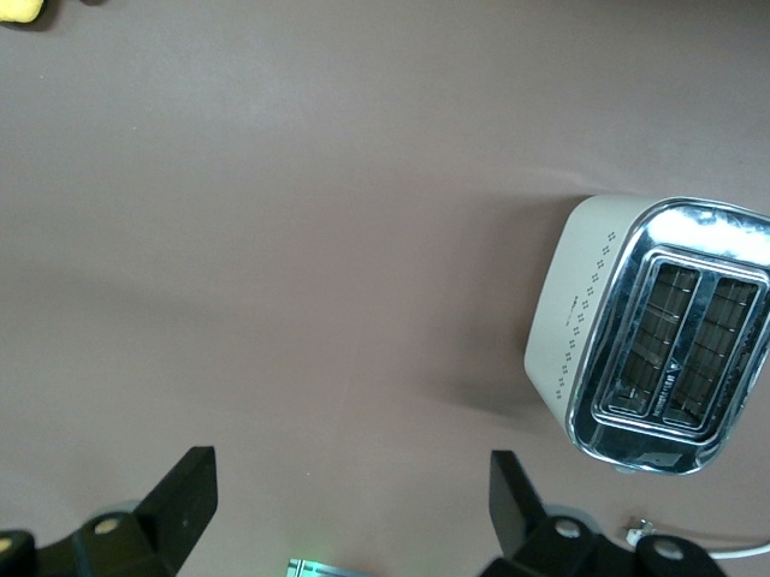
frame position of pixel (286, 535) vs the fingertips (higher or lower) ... Lower
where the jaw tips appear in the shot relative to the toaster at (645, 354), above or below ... Below
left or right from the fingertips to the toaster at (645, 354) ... Right
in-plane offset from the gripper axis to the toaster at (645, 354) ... Right by 24.9 centimeters, down by 2.9 centimeters
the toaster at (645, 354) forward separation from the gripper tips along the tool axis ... 25.6 centimeters
